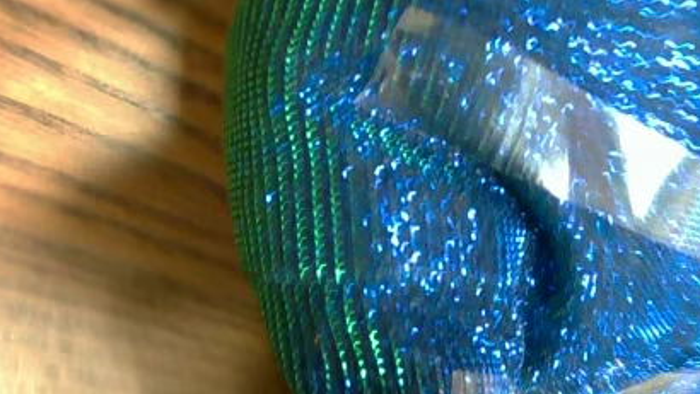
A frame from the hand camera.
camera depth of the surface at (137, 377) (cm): 12.0
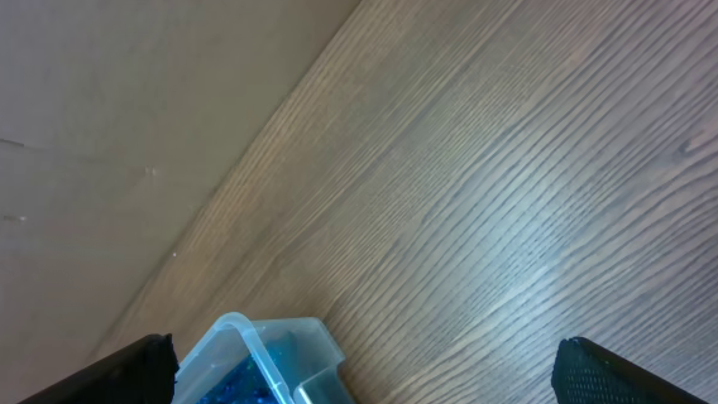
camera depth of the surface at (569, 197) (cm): 37.8
